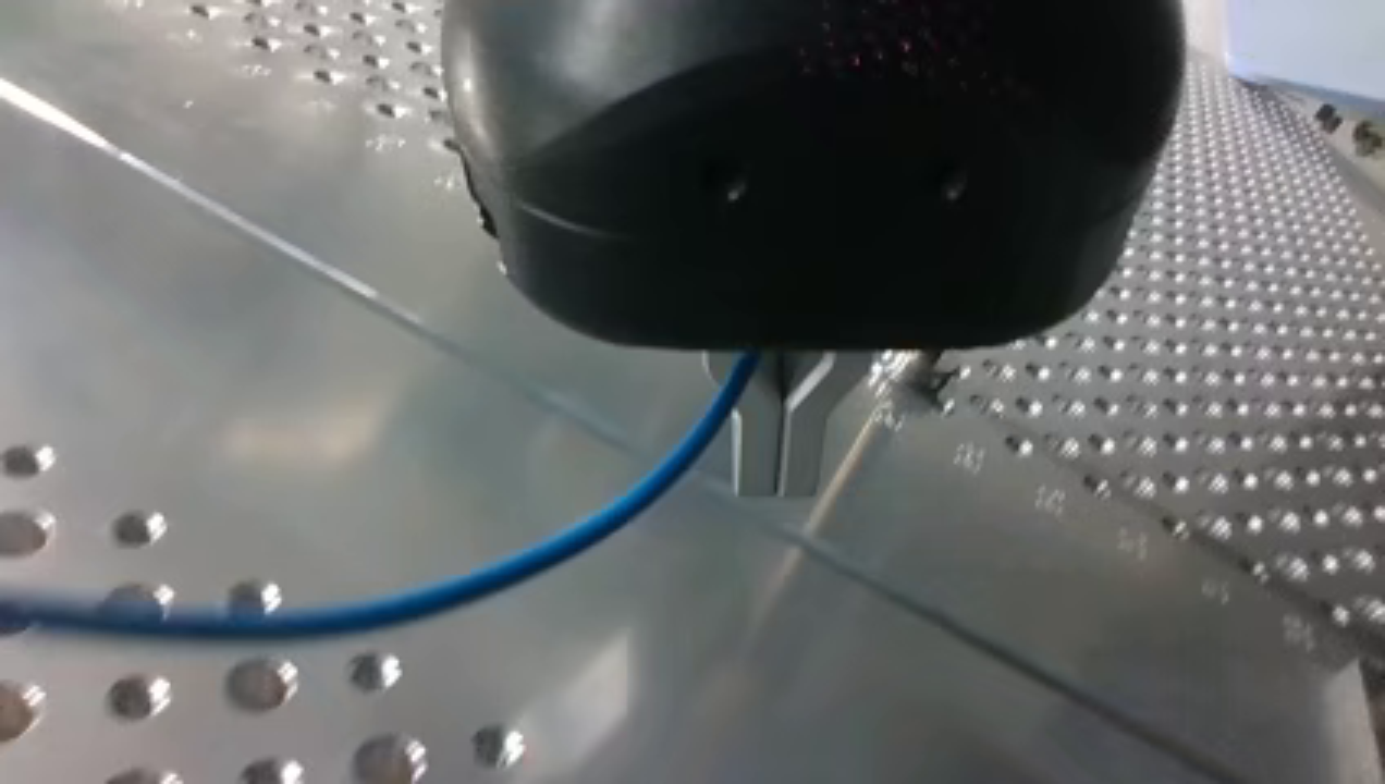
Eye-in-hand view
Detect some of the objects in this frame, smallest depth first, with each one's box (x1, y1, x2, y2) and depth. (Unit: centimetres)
- small metal part: [0, 683, 46, 745], 11.8 cm
- small metal part: [108, 676, 173, 722], 12.3 cm
- small metal part: [225, 660, 297, 712], 13.0 cm
- small metal part: [470, 725, 526, 771], 13.5 cm
- small metal part: [0, 510, 56, 559], 13.5 cm
- small metal part: [346, 653, 402, 693], 13.7 cm
- small metal part: [0, 444, 56, 480], 14.3 cm
- small metal part: [869, 350, 960, 412], 24.5 cm

